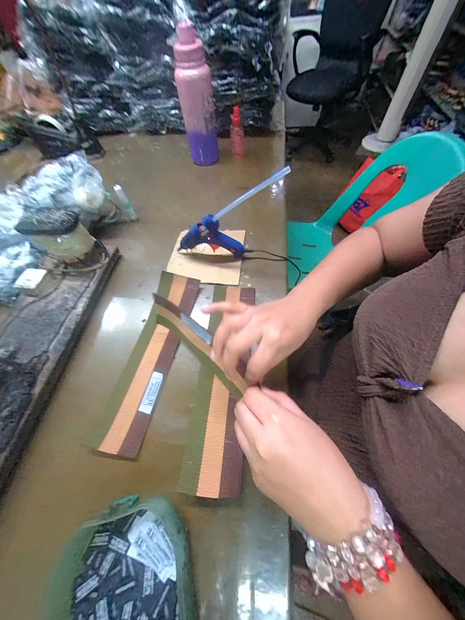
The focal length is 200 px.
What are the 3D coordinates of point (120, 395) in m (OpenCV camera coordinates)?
(-0.177, 0.136, 0.317)

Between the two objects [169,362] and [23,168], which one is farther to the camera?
[23,168]

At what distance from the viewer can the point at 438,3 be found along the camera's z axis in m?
1.021

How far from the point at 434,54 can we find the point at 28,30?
199.6 centimetres

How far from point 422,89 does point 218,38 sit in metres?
1.649

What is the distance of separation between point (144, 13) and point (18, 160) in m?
0.706

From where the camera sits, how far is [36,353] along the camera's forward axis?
32.7 cm

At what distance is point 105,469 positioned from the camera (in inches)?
10.77

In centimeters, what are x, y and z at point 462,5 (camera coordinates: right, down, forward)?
(115.5, -152.9, 100.4)

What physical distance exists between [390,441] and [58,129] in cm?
110.8

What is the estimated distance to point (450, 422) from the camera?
0.451 feet

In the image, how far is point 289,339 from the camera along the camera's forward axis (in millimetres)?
205

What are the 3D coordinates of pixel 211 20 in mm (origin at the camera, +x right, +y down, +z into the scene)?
(-53, -712, 492)

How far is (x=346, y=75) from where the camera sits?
5.864ft

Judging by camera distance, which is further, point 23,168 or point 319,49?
point 319,49

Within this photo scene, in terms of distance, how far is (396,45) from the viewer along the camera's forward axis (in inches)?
58.79

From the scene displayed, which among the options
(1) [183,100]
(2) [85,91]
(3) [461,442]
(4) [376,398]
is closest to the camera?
(3) [461,442]

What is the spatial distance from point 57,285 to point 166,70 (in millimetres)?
740

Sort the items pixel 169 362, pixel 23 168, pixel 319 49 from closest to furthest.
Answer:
pixel 169 362
pixel 23 168
pixel 319 49

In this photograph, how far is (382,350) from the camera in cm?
19.2

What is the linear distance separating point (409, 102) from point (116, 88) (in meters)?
1.842

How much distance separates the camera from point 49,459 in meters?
0.273

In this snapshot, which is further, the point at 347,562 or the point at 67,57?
the point at 67,57
